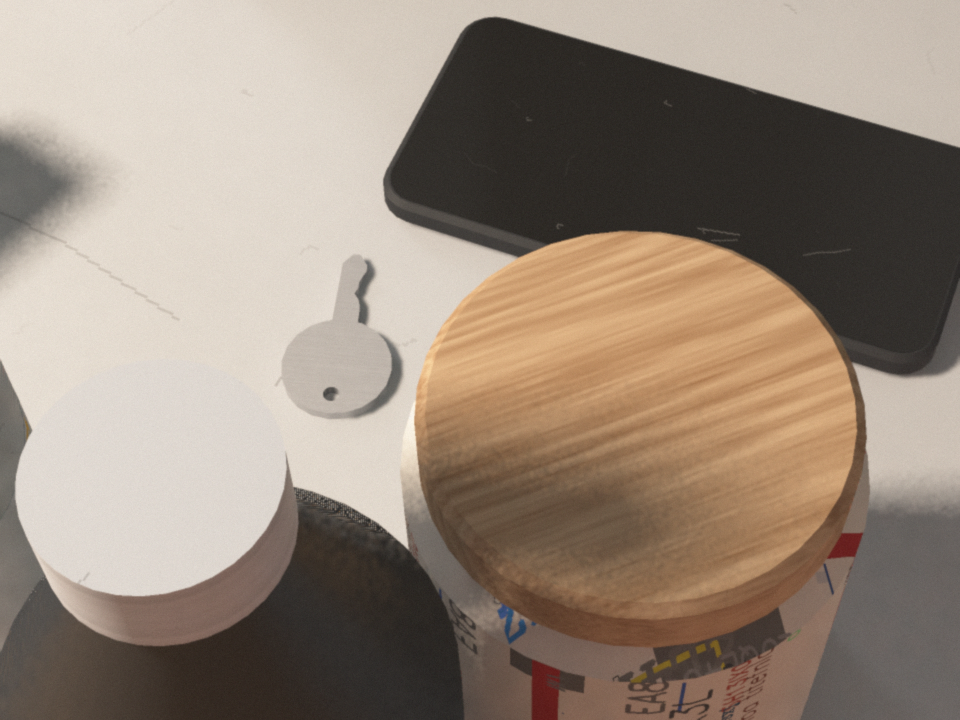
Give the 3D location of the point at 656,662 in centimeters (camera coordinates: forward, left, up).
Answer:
(31.0, -3.0, -5.1)

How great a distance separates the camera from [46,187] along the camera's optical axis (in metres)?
0.484

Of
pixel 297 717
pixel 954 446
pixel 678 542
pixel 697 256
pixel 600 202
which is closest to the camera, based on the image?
pixel 297 717

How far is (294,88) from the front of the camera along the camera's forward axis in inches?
19.70

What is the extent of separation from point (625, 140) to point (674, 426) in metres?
0.177

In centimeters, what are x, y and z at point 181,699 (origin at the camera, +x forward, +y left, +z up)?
(21.9, 3.5, -4.0)

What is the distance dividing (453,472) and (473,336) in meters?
0.027

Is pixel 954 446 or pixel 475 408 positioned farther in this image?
pixel 954 446

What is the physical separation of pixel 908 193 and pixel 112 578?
1.028 feet

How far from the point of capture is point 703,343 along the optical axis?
32.3cm

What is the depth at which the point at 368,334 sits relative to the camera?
1.488ft

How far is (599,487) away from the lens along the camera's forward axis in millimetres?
308

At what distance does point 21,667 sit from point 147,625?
0.149ft

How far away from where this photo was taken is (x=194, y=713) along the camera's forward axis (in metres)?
0.220

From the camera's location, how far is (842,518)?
1.007 ft

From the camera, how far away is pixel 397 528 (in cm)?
42.8
